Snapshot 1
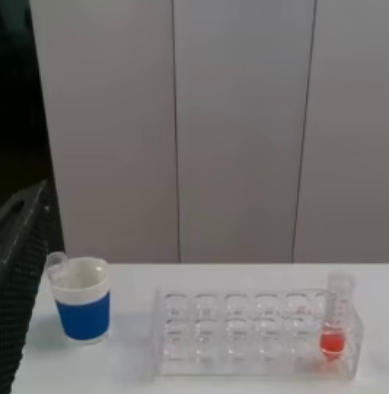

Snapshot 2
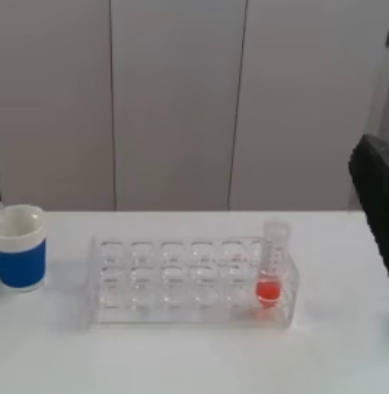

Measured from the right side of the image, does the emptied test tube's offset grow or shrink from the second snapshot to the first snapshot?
shrink
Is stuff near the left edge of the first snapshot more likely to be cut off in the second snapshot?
yes
